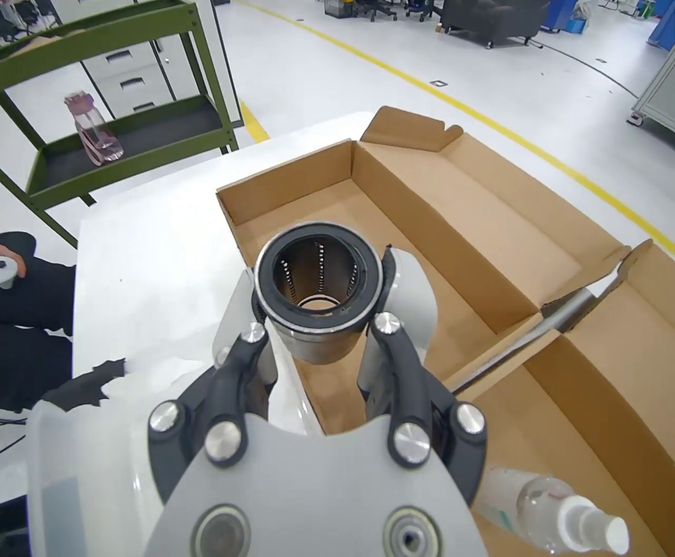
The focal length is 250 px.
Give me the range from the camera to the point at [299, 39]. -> 2.821 m
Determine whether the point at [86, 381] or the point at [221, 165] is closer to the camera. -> The point at [86, 381]
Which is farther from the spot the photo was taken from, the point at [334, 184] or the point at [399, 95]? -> The point at [399, 95]
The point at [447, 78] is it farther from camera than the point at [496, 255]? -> Yes
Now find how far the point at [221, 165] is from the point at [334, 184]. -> 0.220 m
